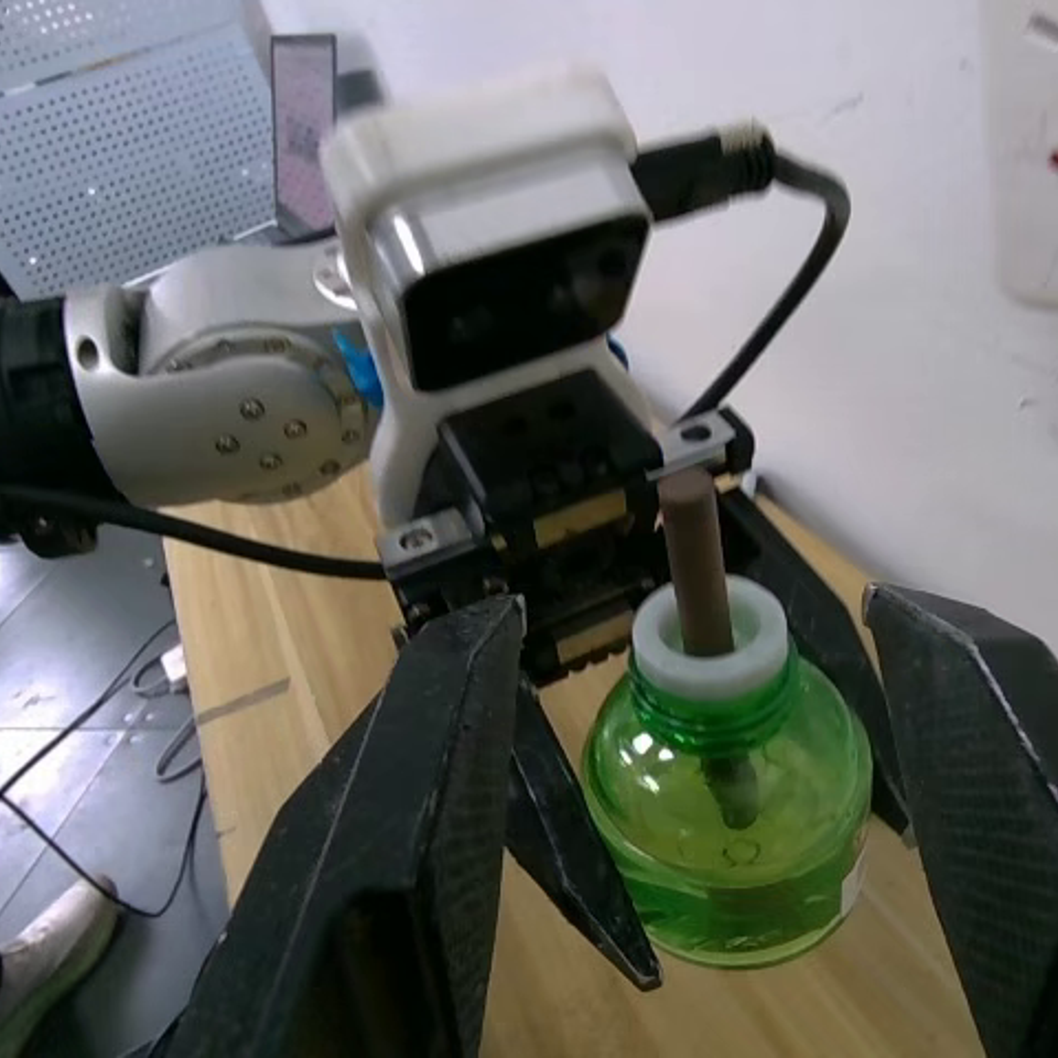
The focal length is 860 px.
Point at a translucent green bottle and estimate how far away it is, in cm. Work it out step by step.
Position in the image: (728, 765)
Edges: (646, 602), (810, 946)
Size in the image = sqrt((810 - 646)^2 + (946 - 602)^2) = 381 px
Physical size: about 5.3 cm
Depth = focal length * physical size / size in the image = 860 * 5.3 / 381 = 12.0 cm
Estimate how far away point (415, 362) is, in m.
0.14
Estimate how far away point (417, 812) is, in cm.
6.3
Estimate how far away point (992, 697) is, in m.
0.07
